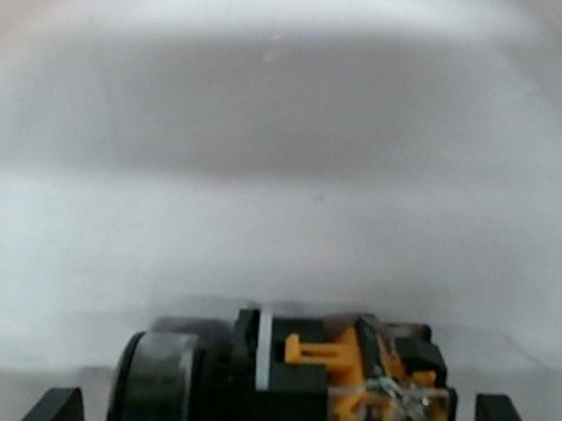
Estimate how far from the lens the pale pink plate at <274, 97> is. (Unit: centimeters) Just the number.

13.7

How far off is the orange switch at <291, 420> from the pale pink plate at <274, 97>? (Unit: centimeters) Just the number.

6.4

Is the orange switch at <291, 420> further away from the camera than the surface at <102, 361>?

no

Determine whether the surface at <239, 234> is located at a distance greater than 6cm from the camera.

yes

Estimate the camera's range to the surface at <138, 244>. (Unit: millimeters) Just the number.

149

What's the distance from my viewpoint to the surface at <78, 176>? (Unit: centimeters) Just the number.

14.5

